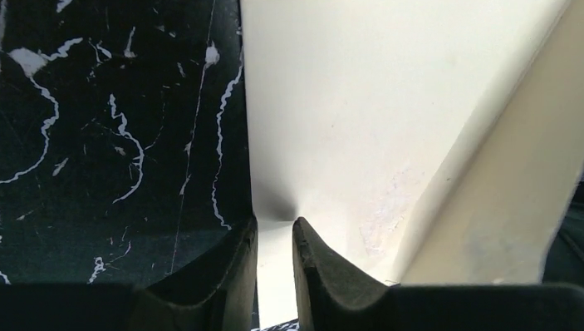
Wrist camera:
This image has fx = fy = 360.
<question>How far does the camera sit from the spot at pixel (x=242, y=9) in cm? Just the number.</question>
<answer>8.6</answer>
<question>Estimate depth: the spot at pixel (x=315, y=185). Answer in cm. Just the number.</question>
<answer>14.6</answer>
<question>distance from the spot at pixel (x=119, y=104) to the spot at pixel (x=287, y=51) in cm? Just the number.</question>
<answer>4.6</answer>
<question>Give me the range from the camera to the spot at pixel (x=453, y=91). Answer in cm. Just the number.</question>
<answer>13.6</answer>
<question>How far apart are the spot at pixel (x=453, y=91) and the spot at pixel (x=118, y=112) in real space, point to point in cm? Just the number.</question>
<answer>11.5</answer>
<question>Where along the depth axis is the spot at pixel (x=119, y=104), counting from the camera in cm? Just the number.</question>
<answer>9.0</answer>
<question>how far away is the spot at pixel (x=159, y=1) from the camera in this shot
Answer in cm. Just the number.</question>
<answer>7.7</answer>
